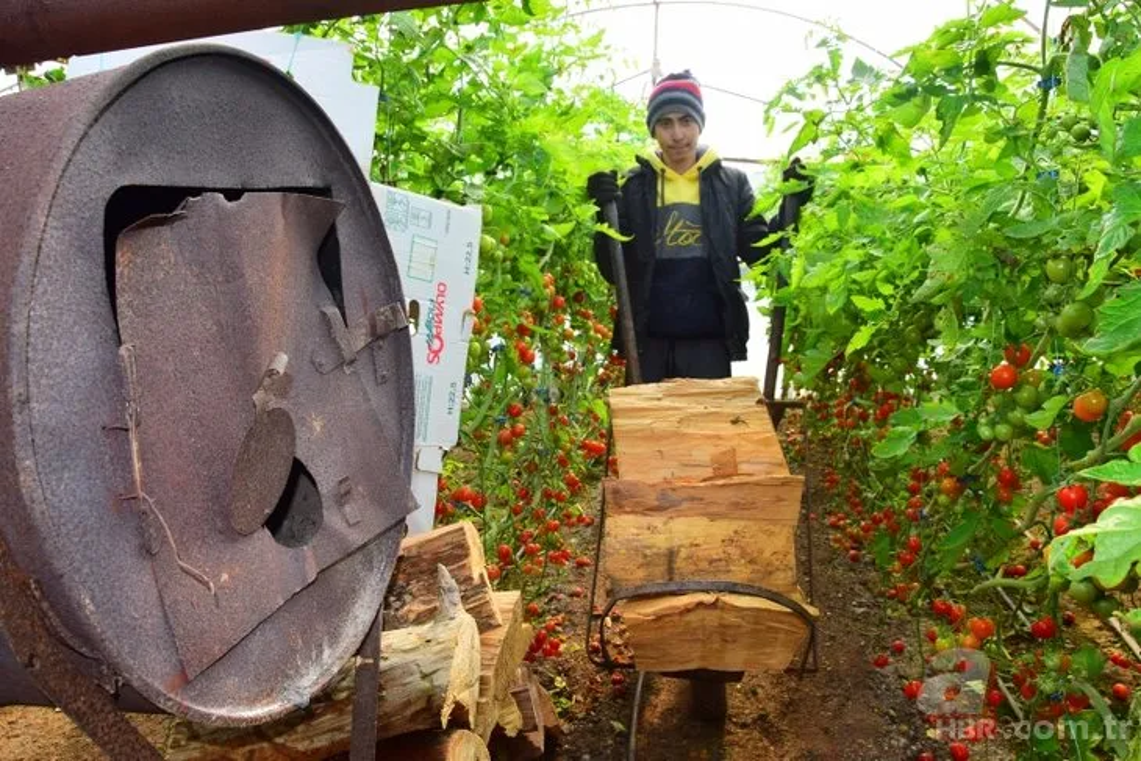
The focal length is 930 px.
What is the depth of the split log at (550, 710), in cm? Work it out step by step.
Endpoints: (537, 680), (553, 736)
True size ~ 18.7 cm
Size in the image = sqrt((553 - 537)**2 + (736 - 680)**2) = 58 px
Depth = focal length * true size / size in the image = 930 * 18.7 / 58 = 299.8 cm
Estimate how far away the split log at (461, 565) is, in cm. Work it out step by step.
Endpoints: (385, 616), (499, 616)
True size ~ 26.0 cm
Size in the image = 499 - 385 = 114 px
Depth = focal length * true size / size in the image = 930 * 26.0 / 114 = 212.1 cm
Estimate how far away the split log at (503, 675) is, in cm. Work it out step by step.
Endpoints: (518, 591), (477, 733)
True size ~ 33.5 cm
Size in the image = sqrt((518 - 477)**2 + (733 - 591)**2) = 148 px
Depth = focal length * true size / size in the image = 930 * 33.5 / 148 = 210.5 cm
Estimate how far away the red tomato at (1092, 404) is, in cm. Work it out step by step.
Endpoints: (1072, 406), (1108, 406)
True size ~ 7.4 cm
Size in the image = 1108 - 1072 = 36 px
Depth = focal length * true size / size in the image = 930 * 7.4 / 36 = 191.2 cm
